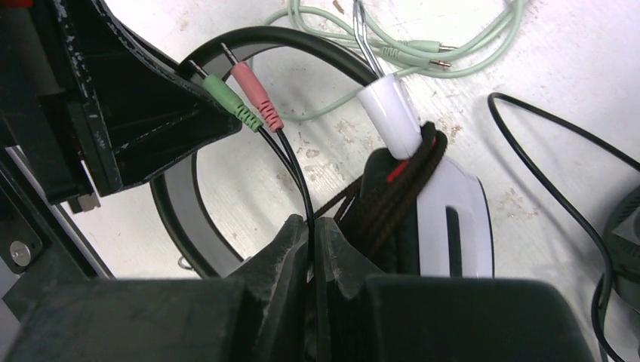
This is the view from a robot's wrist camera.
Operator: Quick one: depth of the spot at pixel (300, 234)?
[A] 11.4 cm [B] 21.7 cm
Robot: [A] 11.4 cm
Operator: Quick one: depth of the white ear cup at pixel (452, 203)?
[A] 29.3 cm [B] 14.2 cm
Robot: [B] 14.2 cm
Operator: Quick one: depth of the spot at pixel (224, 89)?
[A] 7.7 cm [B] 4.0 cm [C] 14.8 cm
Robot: [C] 14.8 cm
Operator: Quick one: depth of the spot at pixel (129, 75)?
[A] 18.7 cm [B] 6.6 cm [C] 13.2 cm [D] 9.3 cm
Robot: [C] 13.2 cm
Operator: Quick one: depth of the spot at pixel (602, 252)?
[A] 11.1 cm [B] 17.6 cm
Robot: [B] 17.6 cm
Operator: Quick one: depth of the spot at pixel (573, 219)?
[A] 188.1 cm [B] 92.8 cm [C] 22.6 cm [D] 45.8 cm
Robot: [C] 22.6 cm
